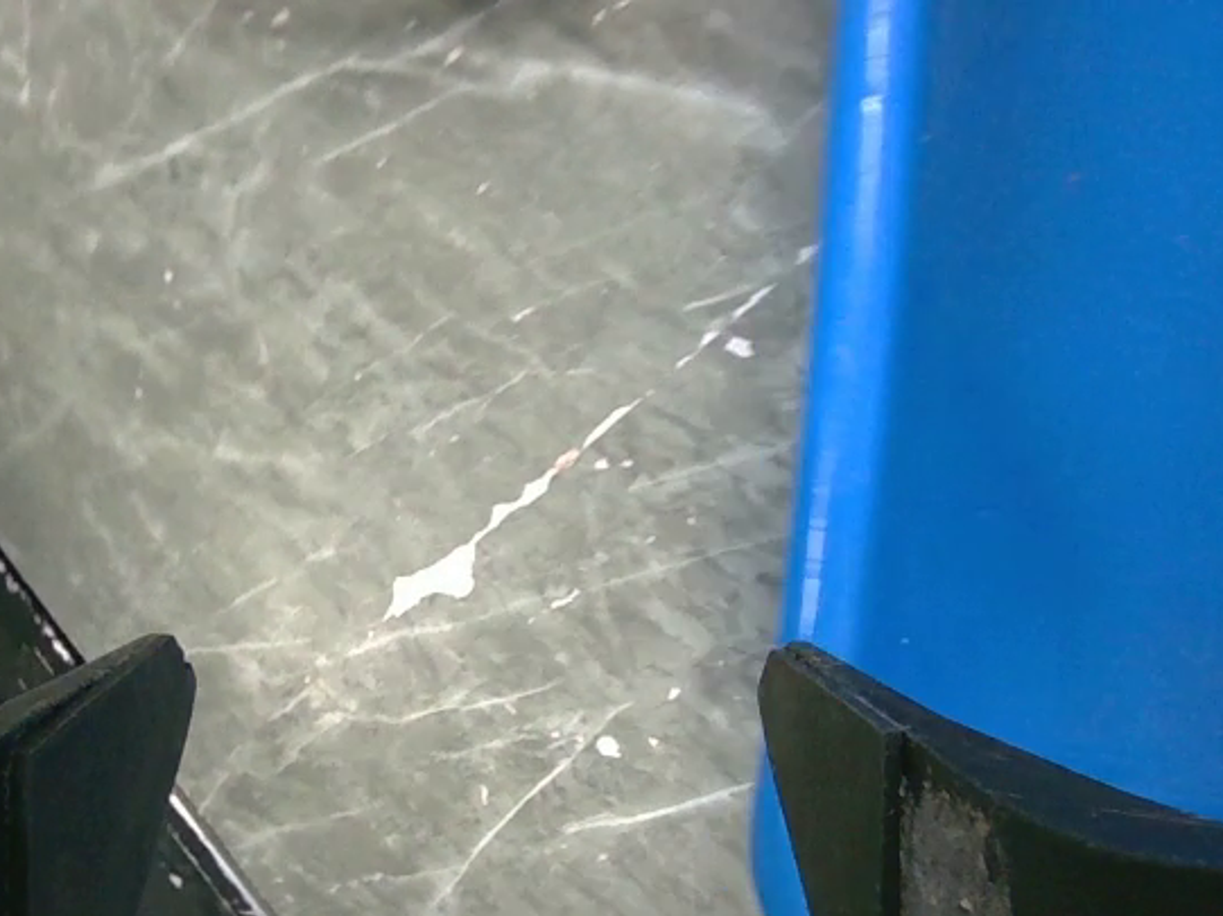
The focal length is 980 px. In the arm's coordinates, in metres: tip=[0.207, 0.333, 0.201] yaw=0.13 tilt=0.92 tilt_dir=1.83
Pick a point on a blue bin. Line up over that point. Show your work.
Blue bin: at (1122, 541)
Where the gripper would land: (589, 613)
Offset right in the image ≈ 0.170 m
Offset up in the image ≈ 0.024 m
Image right, in the arm's axes = (cos(yaw), sin(yaw)) = (cos(0.13), sin(0.13)) = (0.992, 0.130)
Image up, in the arm's axes = (-sin(yaw), cos(yaw)) = (-0.130, 0.992)
Move = offset right × image right + offset up × image up = 0.170 × (0.992, 0.130) + 0.024 × (-0.130, 0.992) = (0.166, 0.046) m
Target = tip + move = (0.207, 0.333) + (0.166, 0.046) = (0.373, 0.379) m
Length of the move = √(0.166² + 0.046²) = 0.172 m
Lined up before the move (within 0.02 m)? 0.172 ≥ 0.02, so no
